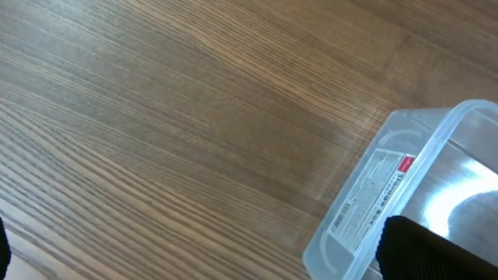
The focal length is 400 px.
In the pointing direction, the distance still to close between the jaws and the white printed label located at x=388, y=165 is 16.7 cm.
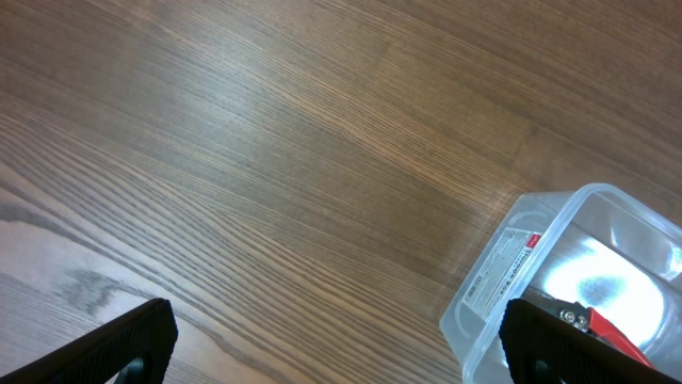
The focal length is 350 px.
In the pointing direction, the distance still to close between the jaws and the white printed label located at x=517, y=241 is 16.9 cm.
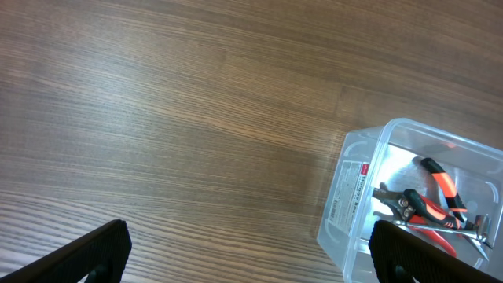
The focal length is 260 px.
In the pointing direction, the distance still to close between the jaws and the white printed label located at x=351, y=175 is 17.8 cm.
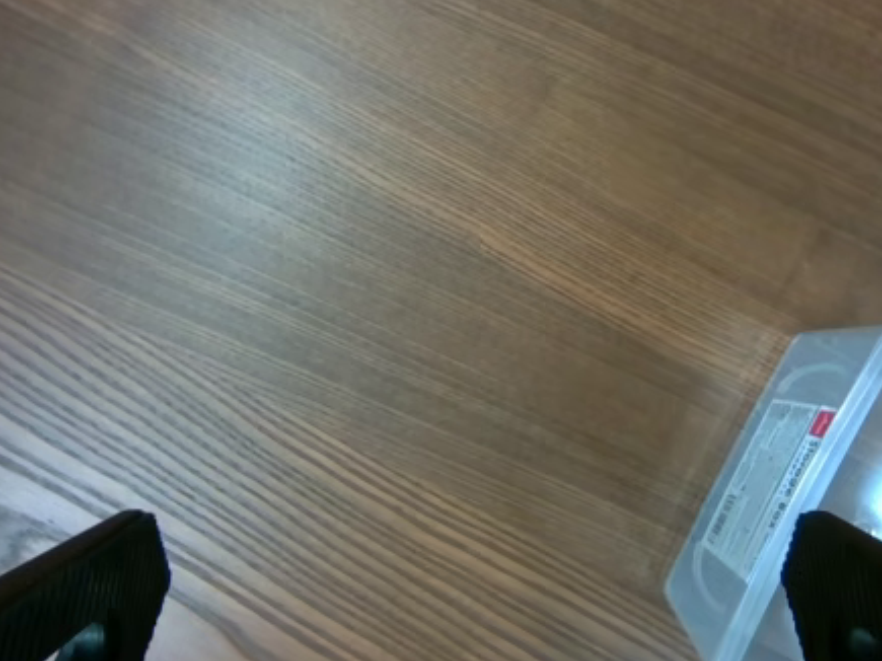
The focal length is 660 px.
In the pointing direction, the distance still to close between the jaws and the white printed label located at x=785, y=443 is 17.1 cm.
